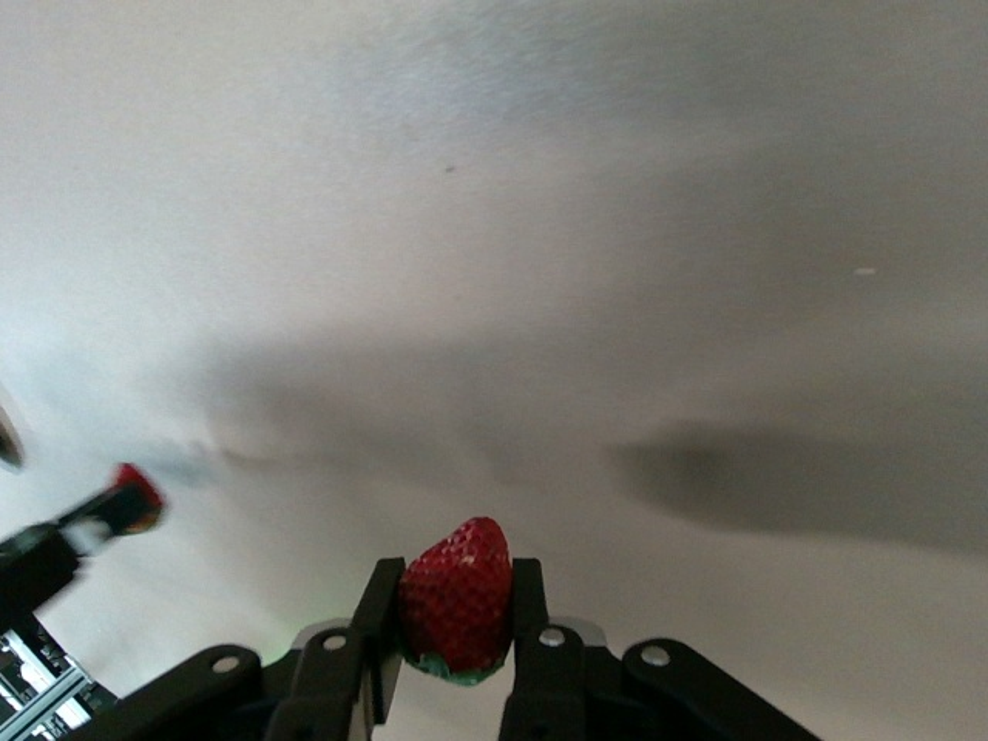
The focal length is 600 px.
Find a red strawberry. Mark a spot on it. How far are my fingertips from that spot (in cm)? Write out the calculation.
Where the fingertips would meet: pixel (458, 590), depth ≈ 16.4 cm
Red strawberry: pixel (454, 590), depth ≈ 13.4 cm
Ahead = object depth - fingertip depth = 13.4 - 16.4 = -3.0 cm
Right of the fingertips ≈ 0.1 cm
Down from the fingertips ≈ -1.1 cm
Total distance = √(ahead² + right² + down²) = √((-3.0)² + 0.1² + (-1.1)²) = 3.2 cm
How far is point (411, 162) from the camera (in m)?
0.167
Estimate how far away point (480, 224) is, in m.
0.165
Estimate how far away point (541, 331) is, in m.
0.173
